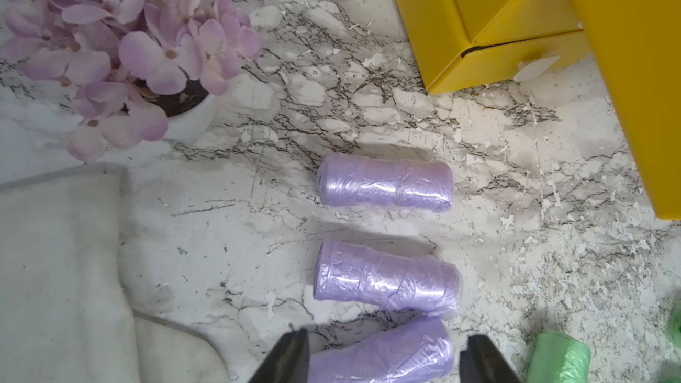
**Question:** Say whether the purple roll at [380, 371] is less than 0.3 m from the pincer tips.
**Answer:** yes

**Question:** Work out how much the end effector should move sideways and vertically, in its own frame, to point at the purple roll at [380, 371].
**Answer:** 0.001 m to the left, 0.126 m down

